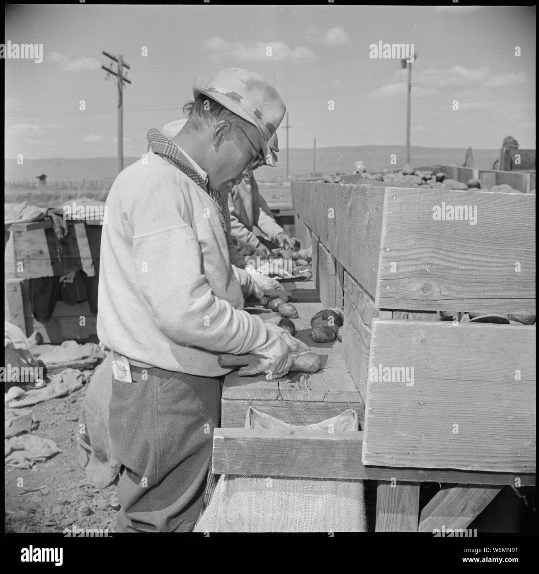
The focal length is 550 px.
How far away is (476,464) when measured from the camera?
1715 mm

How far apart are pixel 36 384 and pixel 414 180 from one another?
4.89 meters

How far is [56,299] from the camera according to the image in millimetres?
7938

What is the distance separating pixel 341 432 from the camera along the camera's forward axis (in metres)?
1.84

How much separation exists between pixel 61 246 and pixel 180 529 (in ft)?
22.2

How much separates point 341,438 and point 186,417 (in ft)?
2.07

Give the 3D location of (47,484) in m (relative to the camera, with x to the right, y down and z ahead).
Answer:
(-1.89, 1.69, 4.72)

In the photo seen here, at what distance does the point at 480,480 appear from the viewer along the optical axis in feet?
5.76

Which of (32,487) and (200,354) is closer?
(200,354)

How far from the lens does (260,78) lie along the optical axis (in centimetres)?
211

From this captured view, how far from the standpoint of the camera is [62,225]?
26.4 ft

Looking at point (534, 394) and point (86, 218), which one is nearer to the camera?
point (534, 394)

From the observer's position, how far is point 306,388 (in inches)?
80.4

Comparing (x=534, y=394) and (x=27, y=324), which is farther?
(x=27, y=324)

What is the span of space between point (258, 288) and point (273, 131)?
151 centimetres

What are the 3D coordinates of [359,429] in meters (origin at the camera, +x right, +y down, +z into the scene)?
(0.33, 0.52, 2.02)

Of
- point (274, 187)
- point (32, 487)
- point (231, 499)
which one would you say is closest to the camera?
point (231, 499)

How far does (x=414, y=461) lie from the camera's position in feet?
5.67

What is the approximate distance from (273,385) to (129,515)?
0.75 m

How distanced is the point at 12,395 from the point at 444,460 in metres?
5.81

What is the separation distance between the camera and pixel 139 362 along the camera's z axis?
205cm

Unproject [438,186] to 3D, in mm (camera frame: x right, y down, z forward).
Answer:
(1211, -724, 3969)

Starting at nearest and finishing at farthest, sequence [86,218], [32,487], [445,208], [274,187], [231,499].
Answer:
[445,208]
[231,499]
[32,487]
[86,218]
[274,187]
